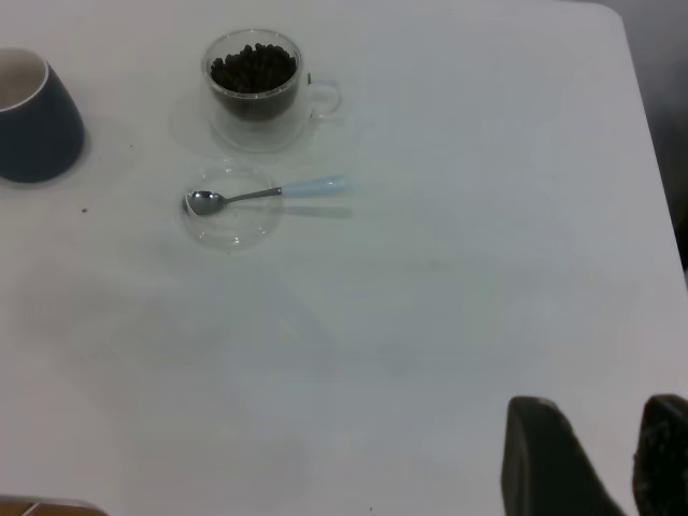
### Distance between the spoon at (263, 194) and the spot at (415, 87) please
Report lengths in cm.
That's roughly 19.9 cm.

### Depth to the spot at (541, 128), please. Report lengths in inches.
It's about 25.0 in away.

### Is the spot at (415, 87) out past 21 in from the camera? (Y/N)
Y

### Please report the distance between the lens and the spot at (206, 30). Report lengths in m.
The camera is 0.703 m from the spot at (206, 30).

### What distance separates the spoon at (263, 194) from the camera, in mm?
Roughly 590 mm.

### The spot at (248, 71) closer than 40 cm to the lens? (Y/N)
N

